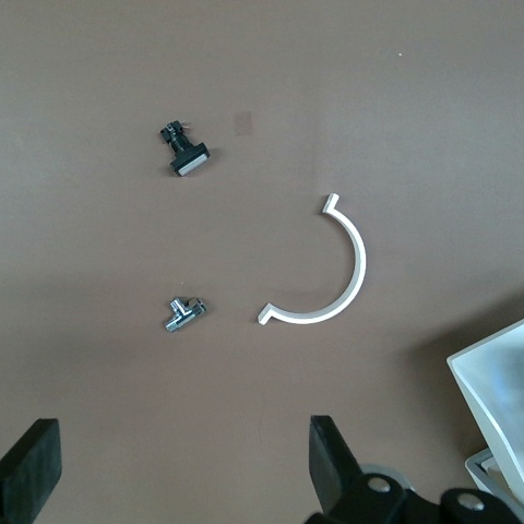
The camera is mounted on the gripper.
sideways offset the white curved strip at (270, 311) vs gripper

right 84 millimetres

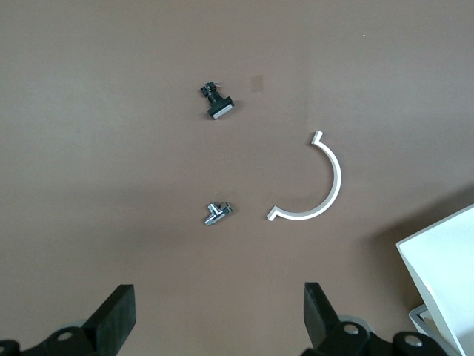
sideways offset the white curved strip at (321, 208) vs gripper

right 169 millimetres

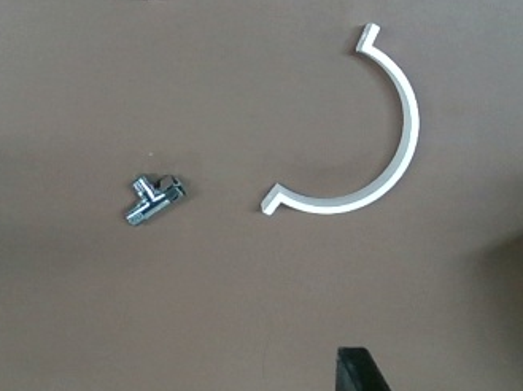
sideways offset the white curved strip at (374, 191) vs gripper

right 170 millimetres

